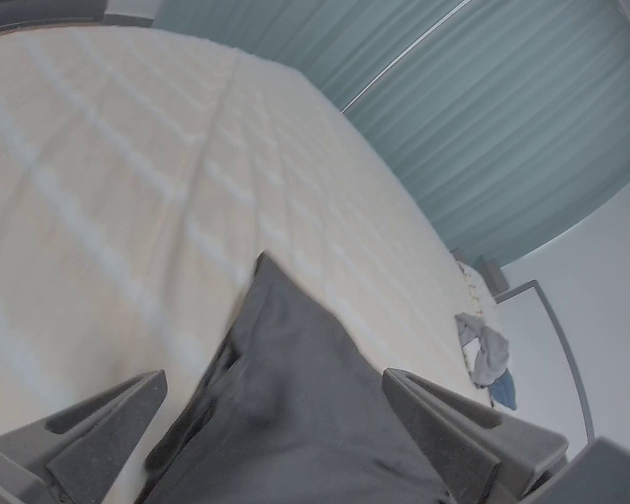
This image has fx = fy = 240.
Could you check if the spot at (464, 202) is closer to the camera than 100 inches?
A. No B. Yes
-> B
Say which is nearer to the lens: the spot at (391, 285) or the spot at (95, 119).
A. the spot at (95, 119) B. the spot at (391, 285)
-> A
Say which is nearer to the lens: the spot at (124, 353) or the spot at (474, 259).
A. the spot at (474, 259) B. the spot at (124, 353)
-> B
